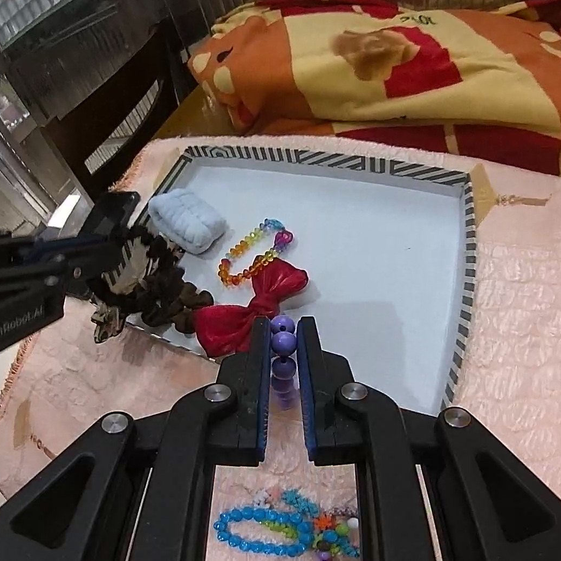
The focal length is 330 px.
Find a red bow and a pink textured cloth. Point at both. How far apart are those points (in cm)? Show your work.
Red bow: pixel (223, 328), depth ≈ 25.9 cm
Pink textured cloth: pixel (549, 292), depth ≈ 22.8 cm
Gap in the image plane ≈ 29.7 cm
Depth gap = 25.9 − 22.8 = 3.1 cm
Total distance = √(gap in the image plane² + depth gap²) = √(29.7² + 3.1²) = 29.9 cm
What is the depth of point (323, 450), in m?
0.066
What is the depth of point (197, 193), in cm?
38.8
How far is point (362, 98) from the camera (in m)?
0.329
